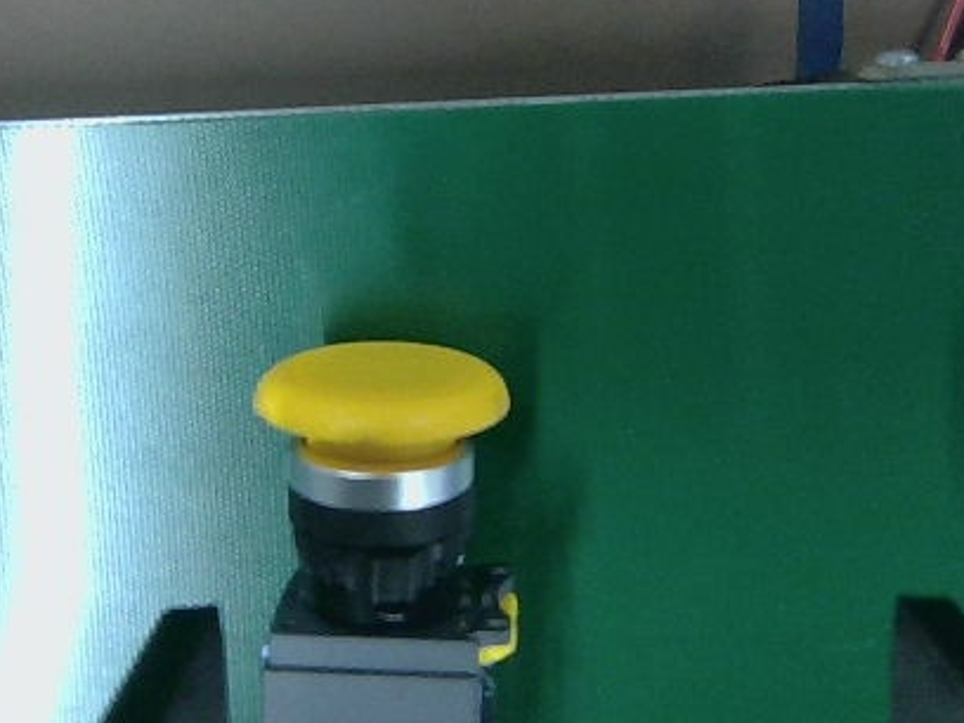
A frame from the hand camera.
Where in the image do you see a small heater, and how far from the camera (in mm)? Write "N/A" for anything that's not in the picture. N/A
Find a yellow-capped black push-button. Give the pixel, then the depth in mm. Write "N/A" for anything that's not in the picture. <381, 494>, 166 millimetres
